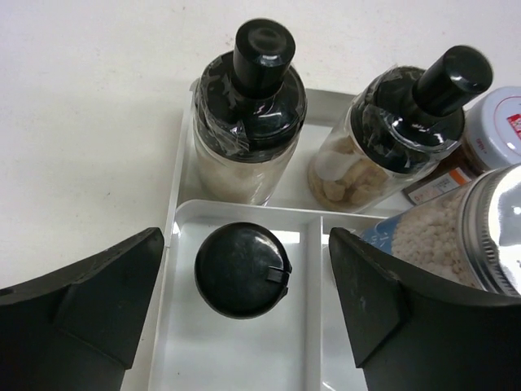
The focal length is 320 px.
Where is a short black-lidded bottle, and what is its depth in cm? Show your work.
Position in the image: (242, 269)
Edges: (207, 236), (275, 304)
Span in pixels = sqrt((275 - 207)^2 + (304 - 236)^2) = 96 px
Actual span ≈ 4.1 cm
Depth = focal length * actual span / span in pixels = 320 * 4.1 / 96 = 13.7 cm
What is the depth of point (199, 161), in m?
0.211
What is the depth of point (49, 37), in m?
0.285
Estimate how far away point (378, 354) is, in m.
0.091
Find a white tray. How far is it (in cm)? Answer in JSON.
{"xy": [235, 351], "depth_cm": 22.1}
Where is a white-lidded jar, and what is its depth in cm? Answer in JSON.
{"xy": [501, 130], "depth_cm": 18.9}
